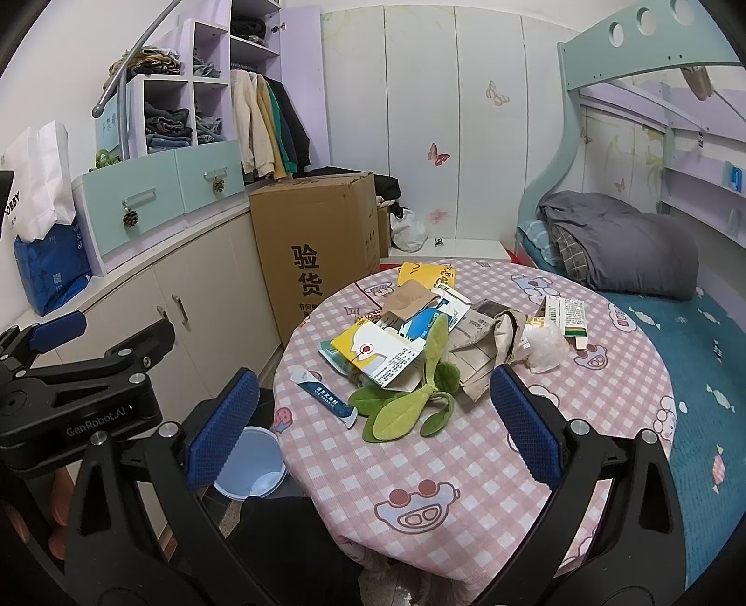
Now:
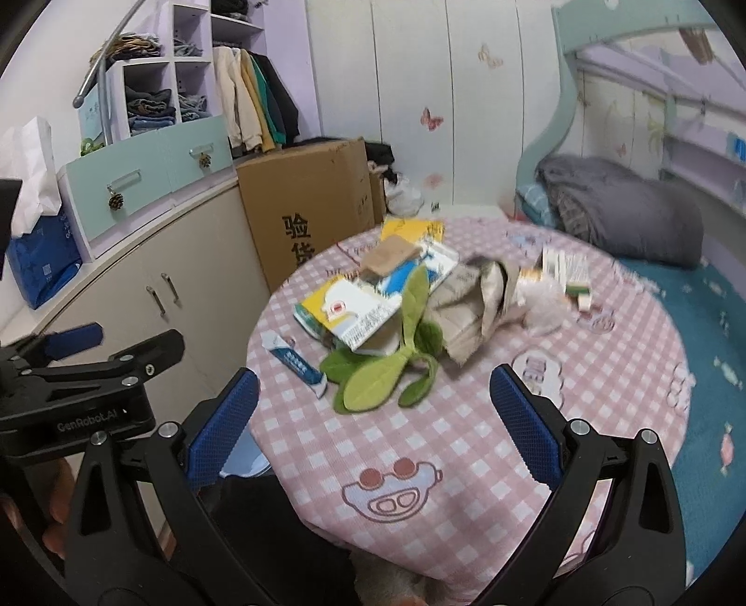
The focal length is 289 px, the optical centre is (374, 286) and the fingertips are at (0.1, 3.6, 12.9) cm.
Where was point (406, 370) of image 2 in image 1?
[427, 405]
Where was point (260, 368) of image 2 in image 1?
[290, 400]
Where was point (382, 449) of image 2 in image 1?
[408, 473]
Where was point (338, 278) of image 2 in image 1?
[363, 320]
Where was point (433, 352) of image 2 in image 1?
[450, 390]
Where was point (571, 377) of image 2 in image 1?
[568, 410]
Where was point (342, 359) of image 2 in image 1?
[371, 395]
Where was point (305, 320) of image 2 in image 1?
[331, 356]
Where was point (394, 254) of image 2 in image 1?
[414, 300]
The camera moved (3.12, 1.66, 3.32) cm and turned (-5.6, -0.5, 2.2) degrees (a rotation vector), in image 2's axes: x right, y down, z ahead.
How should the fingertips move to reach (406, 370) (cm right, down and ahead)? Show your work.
In image 1: (427, 405)
Lens distortion: too large to triangulate
Estimated depth ≈ 25.9 cm
Right of the camera ≈ 3.0 cm
Down from the camera ≈ 7.8 cm
From the fingertips = (right, down, depth) - fingertips = (3.0, 7.8, 25.9) - (0.1, 3.6, 12.9) = (2.9, 4.2, 13.0) cm
Would the fingertips close on that exact spot? no
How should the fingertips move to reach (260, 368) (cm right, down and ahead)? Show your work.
In image 1: (290, 400)
Lens distortion: too large to triangulate
Estimated depth ≈ 27.2 cm
Right of the camera ≈ -11.8 cm
Down from the camera ≈ 8.5 cm
From the fingertips = (right, down, depth) - fingertips = (-11.8, 8.5, 27.2) - (0.1, 3.6, 12.9) = (-11.9, 4.9, 14.3) cm
Would the fingertips close on that exact spot? no
